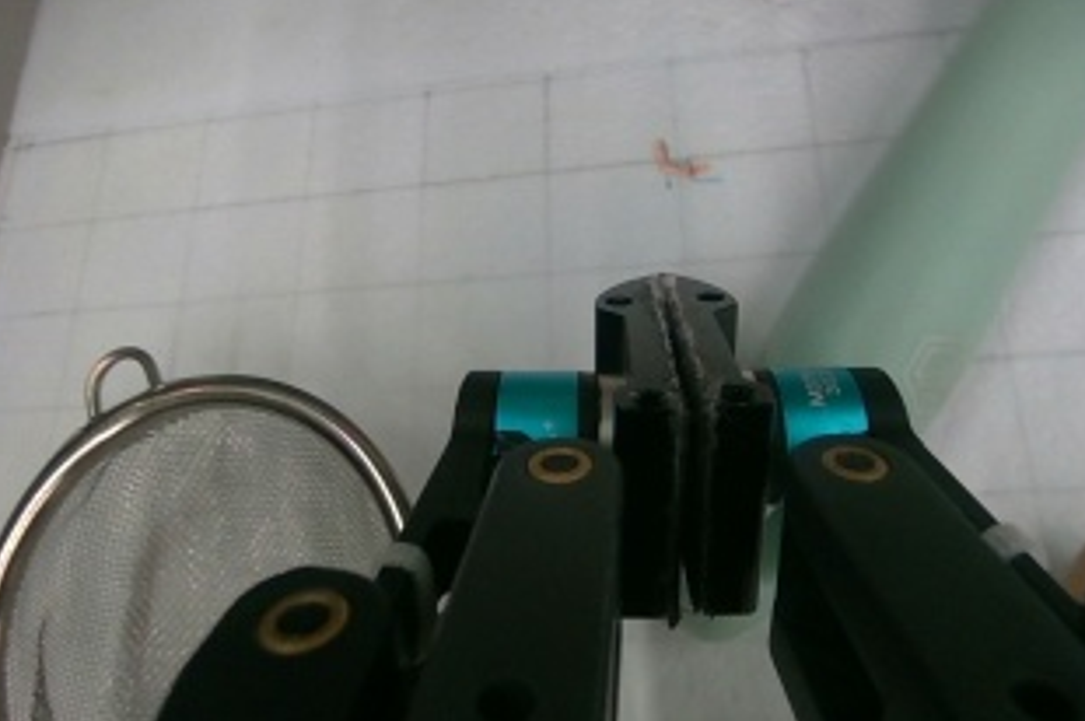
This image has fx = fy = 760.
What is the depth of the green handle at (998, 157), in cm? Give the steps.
Real size ≈ 2.6 cm
Opposite edges: (918, 109), (1059, 194)
Size in the image = √((1059 − 918)² + (194 − 109)²) = 165 px
Distance = focal length × real size ÷ size in the image = 760 × 2.6 ÷ 165 = 12.0 cm
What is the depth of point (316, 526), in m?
0.127
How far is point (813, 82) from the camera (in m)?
0.135
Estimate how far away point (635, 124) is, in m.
0.139
